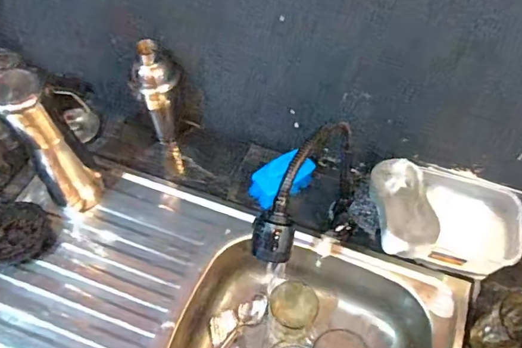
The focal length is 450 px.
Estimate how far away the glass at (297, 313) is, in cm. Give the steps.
Opposite edges: (294, 280), (294, 340)
True size ≈ 9.8 cm
Size in pixels = 340 - 280 = 60 px
Depth = focal length · true size / size in pixels = 450 · 9.8 / 60 = 73.5 cm
